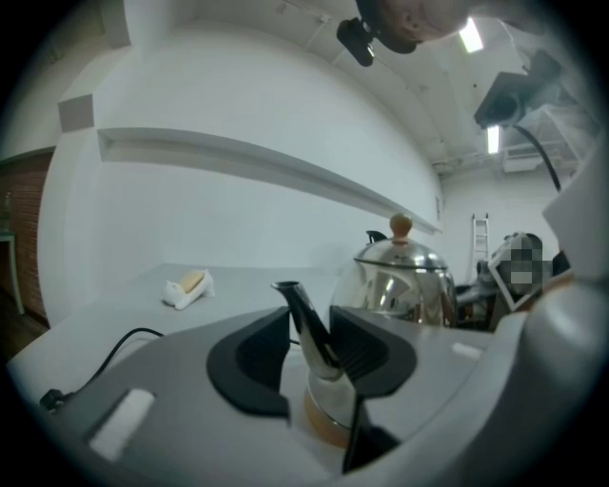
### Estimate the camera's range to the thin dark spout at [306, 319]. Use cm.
9

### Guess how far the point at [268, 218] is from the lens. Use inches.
36

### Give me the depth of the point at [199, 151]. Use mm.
667

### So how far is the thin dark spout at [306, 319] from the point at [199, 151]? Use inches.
41

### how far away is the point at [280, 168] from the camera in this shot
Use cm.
93

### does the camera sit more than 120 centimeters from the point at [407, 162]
Yep

